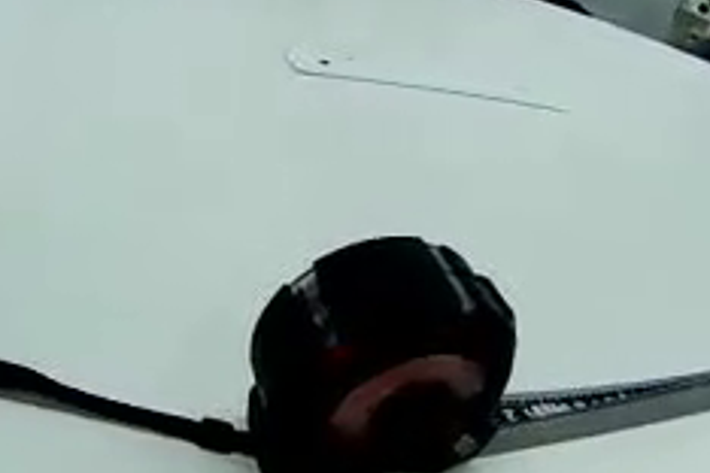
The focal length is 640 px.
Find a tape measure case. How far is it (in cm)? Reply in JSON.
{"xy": [380, 362], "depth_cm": 17.8}
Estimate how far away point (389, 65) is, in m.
0.587
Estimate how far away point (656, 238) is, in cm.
47.2
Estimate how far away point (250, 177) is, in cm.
35.7
